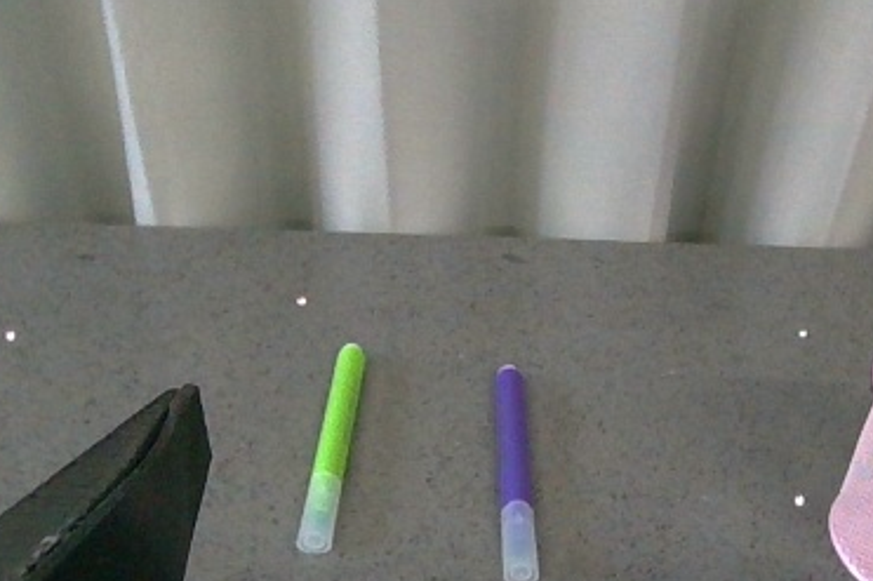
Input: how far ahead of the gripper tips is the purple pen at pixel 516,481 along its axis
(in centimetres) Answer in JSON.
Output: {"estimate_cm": 25.3}
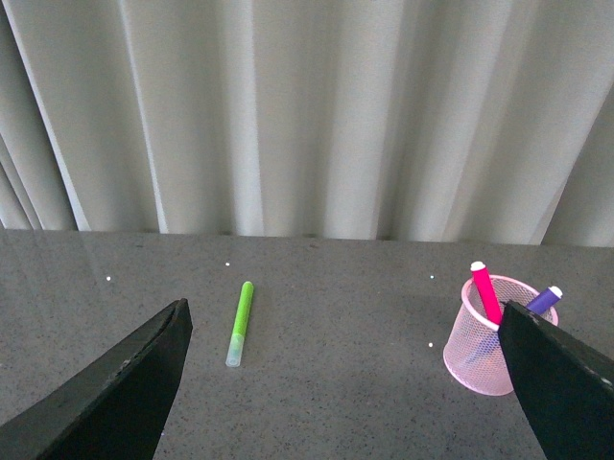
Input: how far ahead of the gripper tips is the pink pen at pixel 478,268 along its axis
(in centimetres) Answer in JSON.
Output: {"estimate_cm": 21.6}
